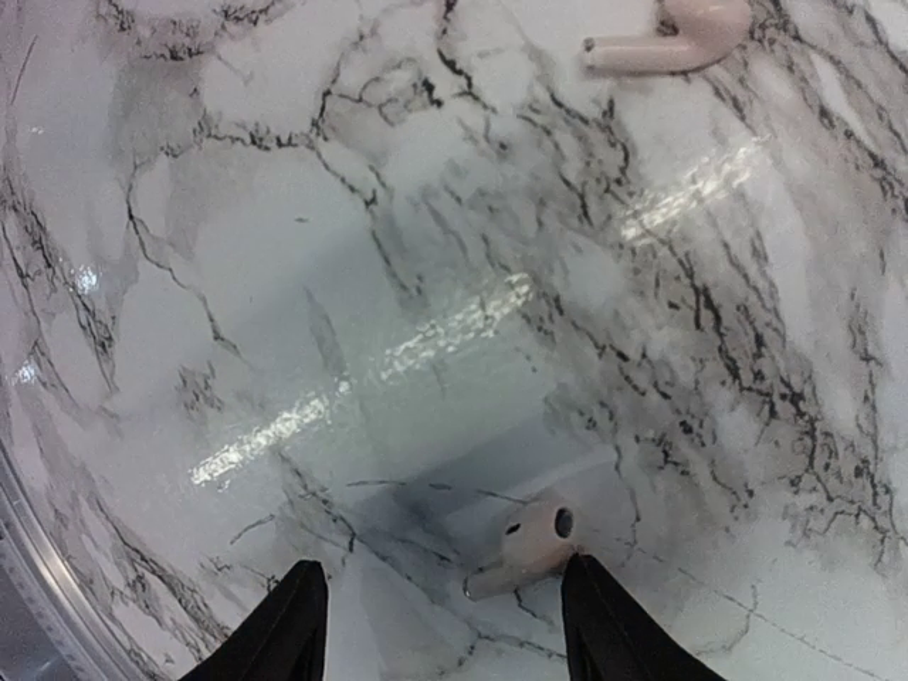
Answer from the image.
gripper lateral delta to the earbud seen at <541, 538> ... right: 1.9 cm
